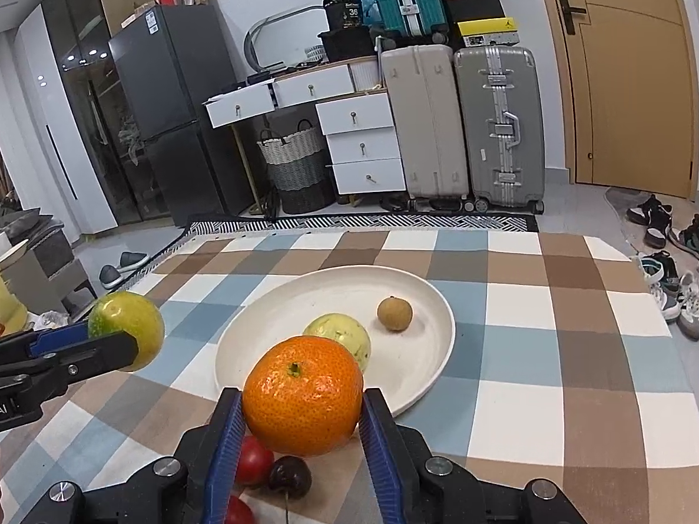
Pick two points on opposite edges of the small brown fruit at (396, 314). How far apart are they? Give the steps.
Physical span ≈ 3.0 cm
Endpoints: (377, 308), (412, 320)
Apparent span = √((412 − 377)² + (320 − 308)²) = 37 px
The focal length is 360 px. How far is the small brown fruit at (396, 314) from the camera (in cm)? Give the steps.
Distance from the camera = focal length × physical span / apparent span = 360 × 3.0 / 37 = 29.2 cm
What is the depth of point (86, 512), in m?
0.064
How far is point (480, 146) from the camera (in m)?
1.238
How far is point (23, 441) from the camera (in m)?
0.300
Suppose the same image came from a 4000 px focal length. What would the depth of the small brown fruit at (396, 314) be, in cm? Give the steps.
Distance from the camera = focal length × physical span / apparent span = 4000 × 3.0 / 37 = 324.3 cm
